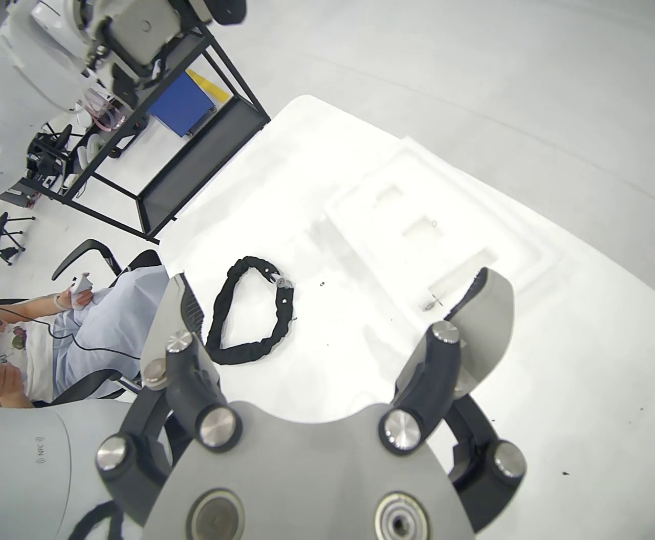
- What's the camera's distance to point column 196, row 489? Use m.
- Roughly 0.047 metres.
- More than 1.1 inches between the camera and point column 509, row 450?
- Yes.
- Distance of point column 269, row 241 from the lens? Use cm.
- About 53.0 centimetres from the camera.
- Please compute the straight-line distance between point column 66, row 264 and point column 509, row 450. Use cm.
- It comes to 127.3 centimetres.
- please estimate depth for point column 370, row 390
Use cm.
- It's 35.5 centimetres away.
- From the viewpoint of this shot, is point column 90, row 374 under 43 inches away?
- Yes.
